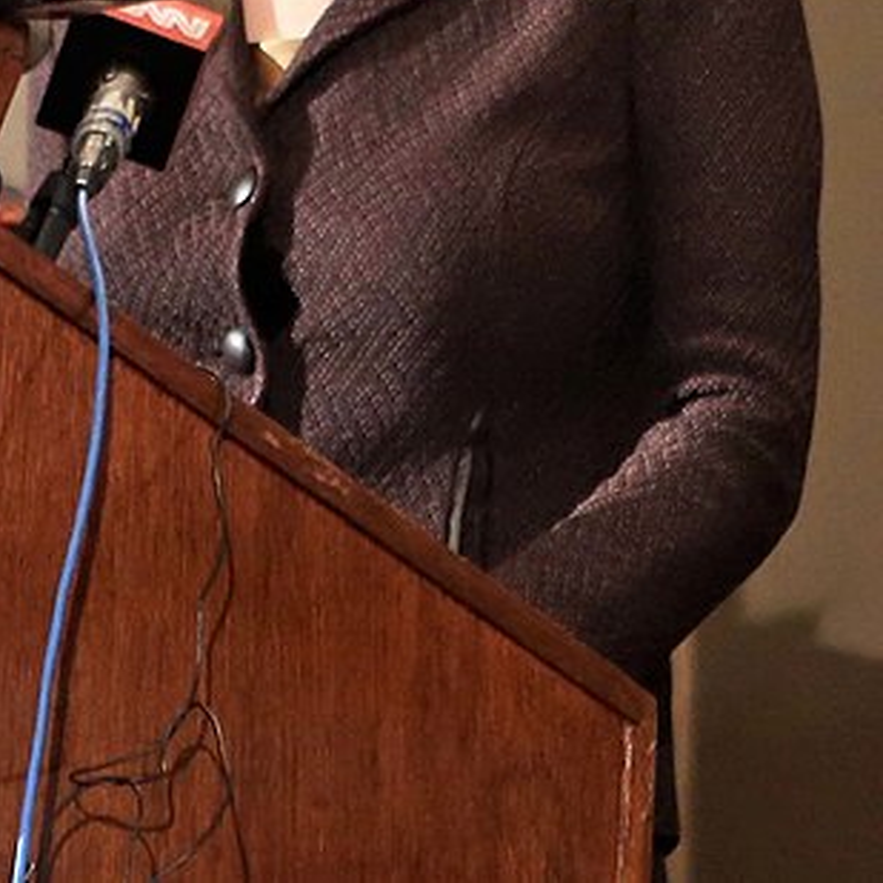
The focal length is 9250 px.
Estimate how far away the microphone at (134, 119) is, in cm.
400.7
